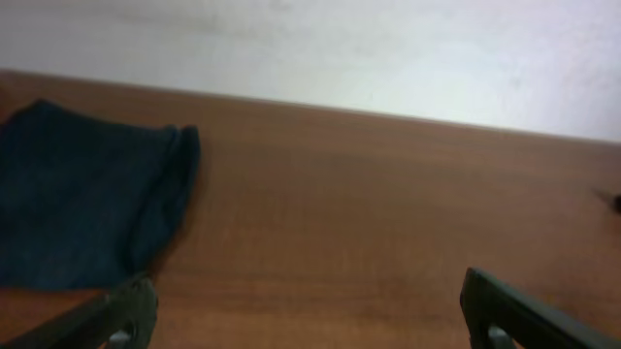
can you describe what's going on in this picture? it's a blurry view of a brown wooden surface with a pale, plain area behind it. a dark bluish piece of what looks like cloth lies on the left, and a small dark thing pokes in at the right edge. two dark gripper fingertips show at the bottom corners.
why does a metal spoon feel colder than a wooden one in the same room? metal conducts heat away from your hand faster than wood does.
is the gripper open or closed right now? it's open, with its two fingers well apart.
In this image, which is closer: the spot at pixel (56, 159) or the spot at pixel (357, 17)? The spot at pixel (56, 159)
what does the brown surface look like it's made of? it looks like wood.
